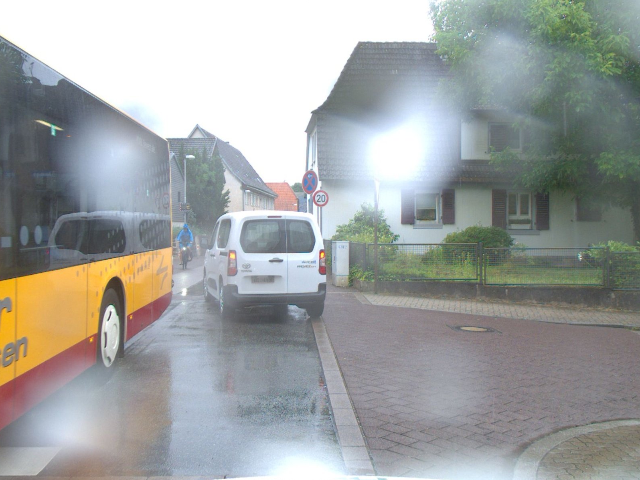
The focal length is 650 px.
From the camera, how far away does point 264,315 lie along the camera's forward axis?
10449 millimetres

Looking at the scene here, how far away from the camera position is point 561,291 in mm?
14342

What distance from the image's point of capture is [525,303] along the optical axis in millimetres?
14307

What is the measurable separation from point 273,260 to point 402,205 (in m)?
14.9

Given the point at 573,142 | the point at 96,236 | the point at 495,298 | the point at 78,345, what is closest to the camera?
the point at 78,345

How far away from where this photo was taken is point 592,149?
70.6 feet

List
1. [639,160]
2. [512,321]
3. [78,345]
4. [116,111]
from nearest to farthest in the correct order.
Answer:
1. [78,345]
2. [116,111]
3. [512,321]
4. [639,160]

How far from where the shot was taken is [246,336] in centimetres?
1039

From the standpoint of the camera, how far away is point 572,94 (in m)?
17.2

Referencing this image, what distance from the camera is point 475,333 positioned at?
10377 millimetres

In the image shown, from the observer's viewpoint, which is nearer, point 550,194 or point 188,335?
point 188,335

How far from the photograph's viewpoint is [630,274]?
560 inches

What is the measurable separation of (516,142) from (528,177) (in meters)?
3.69

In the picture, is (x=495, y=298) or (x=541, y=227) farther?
(x=541, y=227)

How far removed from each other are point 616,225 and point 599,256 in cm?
1211

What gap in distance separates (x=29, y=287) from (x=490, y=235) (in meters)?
19.2

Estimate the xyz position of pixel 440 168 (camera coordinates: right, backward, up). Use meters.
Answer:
(4.64, -25.03, 2.64)

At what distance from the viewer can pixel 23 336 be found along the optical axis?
4.25 metres

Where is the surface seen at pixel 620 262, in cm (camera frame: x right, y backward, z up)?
(653, -1429, -46)

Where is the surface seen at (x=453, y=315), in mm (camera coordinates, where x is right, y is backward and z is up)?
(2517, -12316, -1360)

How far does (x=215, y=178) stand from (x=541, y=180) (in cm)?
3035

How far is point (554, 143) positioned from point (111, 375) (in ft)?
61.1

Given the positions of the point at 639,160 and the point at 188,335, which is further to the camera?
the point at 639,160
